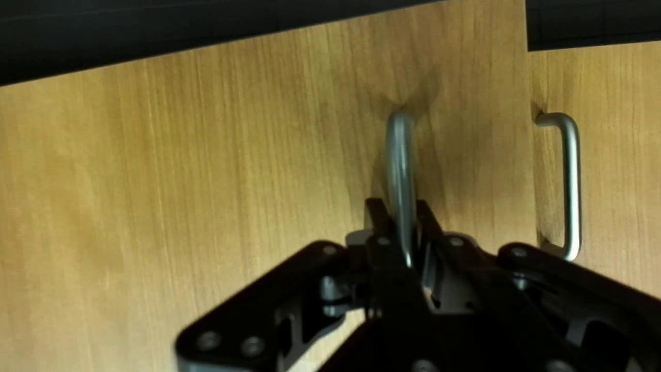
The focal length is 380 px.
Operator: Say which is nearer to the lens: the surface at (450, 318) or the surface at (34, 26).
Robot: surface at (450, 318)
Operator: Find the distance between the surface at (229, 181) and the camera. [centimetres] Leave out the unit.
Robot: 20.1
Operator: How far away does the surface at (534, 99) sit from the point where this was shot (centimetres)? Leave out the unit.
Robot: 27.8
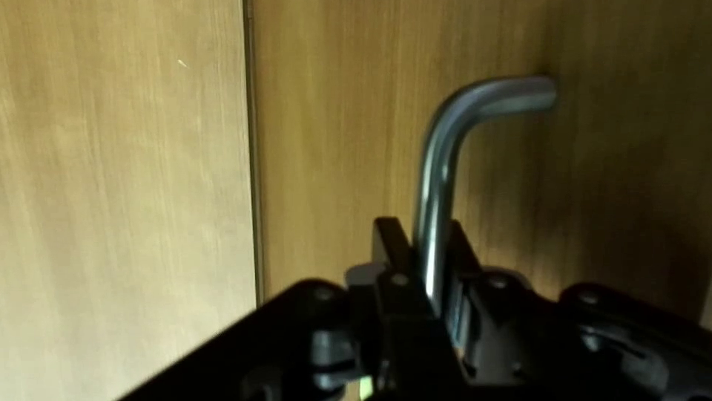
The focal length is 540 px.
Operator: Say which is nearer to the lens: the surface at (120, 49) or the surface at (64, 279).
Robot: surface at (120, 49)
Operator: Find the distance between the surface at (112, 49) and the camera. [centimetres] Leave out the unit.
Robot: 42.8
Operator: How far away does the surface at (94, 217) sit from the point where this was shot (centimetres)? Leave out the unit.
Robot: 47.5
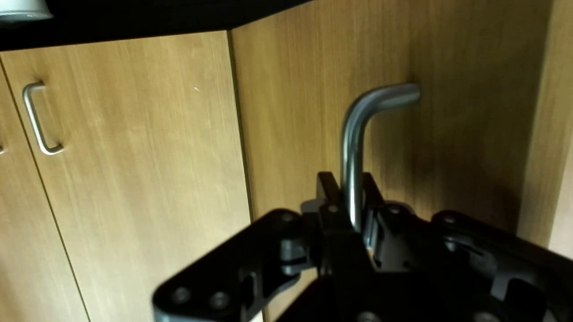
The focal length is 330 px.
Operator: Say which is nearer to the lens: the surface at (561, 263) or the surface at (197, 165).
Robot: surface at (561, 263)
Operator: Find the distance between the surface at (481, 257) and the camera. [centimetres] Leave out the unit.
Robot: 10.8
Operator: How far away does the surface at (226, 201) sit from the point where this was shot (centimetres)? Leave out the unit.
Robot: 50.0
